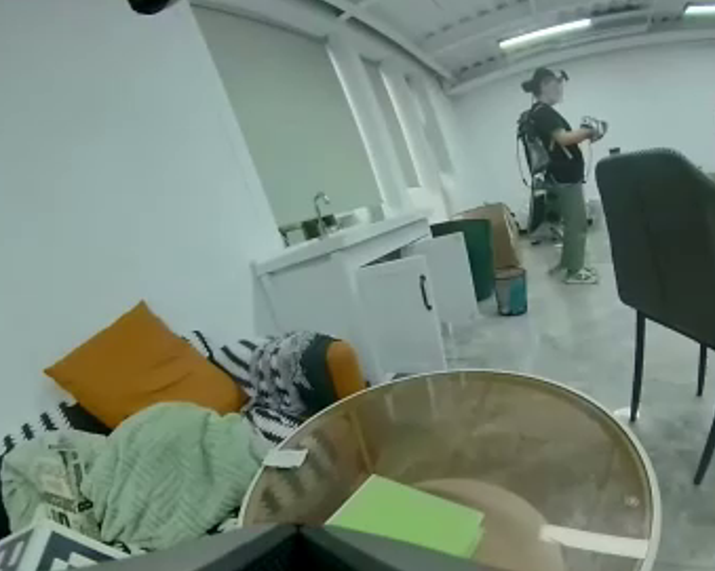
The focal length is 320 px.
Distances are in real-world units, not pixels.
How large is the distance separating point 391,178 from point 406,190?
0.575 feet

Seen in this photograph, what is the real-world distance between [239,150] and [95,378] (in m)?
1.24

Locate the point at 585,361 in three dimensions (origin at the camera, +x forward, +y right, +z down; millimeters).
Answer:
(1300, 1041, 284)

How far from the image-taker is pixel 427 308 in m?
1.11

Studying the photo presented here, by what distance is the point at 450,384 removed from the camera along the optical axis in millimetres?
667

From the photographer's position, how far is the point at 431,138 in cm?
411.6

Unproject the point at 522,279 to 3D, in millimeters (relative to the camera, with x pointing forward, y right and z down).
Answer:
(2035, 1058, -75)

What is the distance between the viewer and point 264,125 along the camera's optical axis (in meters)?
1.89

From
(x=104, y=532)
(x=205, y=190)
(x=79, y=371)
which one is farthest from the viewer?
(x=205, y=190)

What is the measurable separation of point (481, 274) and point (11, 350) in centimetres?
261.0

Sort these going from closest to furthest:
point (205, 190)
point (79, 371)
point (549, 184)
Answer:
point (79, 371) → point (205, 190) → point (549, 184)

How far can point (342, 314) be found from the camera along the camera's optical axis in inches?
49.87

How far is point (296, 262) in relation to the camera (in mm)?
1293

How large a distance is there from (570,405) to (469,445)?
0.802 ft

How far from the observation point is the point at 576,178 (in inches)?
83.98

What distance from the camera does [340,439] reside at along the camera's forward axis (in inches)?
25.85

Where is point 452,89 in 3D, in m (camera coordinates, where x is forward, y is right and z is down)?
(4.510, 1.390, -2.854)

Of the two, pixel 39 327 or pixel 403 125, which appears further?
pixel 403 125

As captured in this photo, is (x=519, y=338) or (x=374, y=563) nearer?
(x=374, y=563)

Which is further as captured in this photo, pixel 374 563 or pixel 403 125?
pixel 403 125

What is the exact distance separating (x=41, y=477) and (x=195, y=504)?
1.333 ft

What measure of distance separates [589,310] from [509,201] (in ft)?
10.31

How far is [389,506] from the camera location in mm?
327
